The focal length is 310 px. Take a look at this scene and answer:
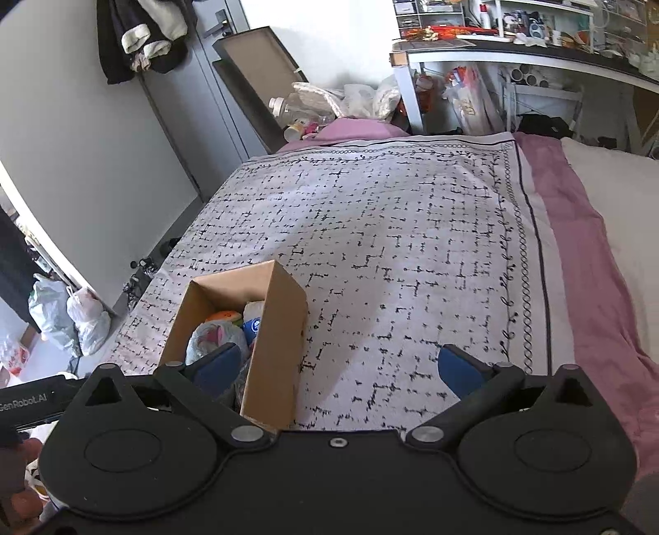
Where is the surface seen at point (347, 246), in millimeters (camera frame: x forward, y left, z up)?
(483, -14, 40)

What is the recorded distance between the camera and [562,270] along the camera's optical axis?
0.353m

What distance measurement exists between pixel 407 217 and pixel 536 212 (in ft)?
0.751

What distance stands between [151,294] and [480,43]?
0.986 meters

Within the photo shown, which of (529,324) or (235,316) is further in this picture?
(235,316)

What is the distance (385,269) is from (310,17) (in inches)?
42.41

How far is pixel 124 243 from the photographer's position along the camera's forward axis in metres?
1.320

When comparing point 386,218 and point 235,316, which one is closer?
point 235,316

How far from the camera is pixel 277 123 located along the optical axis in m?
0.934

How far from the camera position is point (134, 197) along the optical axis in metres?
1.347

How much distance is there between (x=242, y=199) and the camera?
707 millimetres

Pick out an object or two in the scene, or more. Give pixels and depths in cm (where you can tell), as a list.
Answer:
- pink sheet (577, 247): 35.1 cm
- box (280, 342): 32.6 cm
- tissue pack (252, 327)

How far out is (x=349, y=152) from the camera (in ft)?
2.355

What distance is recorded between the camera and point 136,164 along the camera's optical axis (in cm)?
133.0

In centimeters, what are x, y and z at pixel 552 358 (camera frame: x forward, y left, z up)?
(28.5, -25.0, -10.1)

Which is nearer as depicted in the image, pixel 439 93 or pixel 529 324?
pixel 529 324

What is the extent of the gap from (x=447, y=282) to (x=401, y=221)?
14.4cm

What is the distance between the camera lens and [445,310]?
370 mm
